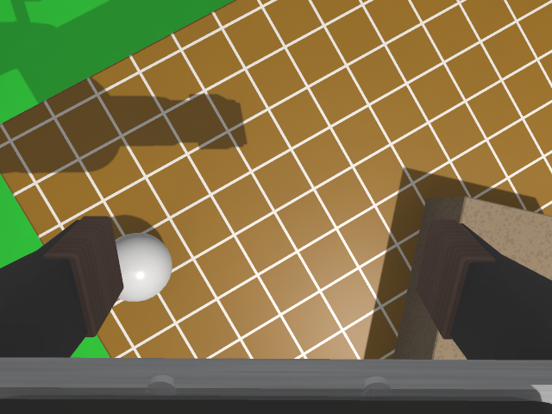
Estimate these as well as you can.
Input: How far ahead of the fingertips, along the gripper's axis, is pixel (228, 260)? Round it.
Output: 13 cm
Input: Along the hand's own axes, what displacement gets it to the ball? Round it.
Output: left by 8 cm, then down by 6 cm, then forward by 9 cm
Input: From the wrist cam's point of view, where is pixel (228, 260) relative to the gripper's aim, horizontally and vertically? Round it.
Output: left by 3 cm, then down by 8 cm
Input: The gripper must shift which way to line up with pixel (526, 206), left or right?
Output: right
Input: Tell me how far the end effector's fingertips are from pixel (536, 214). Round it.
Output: 20 cm
